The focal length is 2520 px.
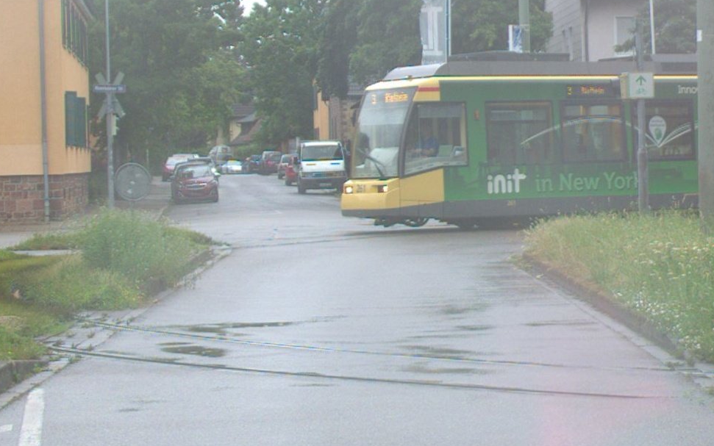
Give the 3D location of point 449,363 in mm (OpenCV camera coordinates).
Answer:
(650, 983, 17721)

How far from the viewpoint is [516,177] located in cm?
4904

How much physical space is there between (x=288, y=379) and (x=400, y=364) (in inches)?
55.2

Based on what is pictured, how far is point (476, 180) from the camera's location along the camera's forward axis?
160 ft

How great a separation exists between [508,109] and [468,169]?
1453 millimetres

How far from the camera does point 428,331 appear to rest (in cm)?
2091

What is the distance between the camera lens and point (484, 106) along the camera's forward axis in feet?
160

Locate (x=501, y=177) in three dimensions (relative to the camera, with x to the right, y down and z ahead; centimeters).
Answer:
(280, -88, 4900)

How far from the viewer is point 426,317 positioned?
75.3 feet

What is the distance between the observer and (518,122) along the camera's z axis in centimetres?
4888

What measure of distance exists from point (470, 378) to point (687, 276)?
6041 millimetres

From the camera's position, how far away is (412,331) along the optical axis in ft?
68.5

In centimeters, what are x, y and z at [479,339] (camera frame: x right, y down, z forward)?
(96, 90, 1973)

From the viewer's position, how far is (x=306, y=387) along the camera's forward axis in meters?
15.9

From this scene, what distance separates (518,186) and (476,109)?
1688 millimetres

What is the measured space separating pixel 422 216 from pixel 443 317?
26032mm

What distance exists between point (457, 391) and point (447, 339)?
4303mm

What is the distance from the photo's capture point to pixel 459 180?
48611mm
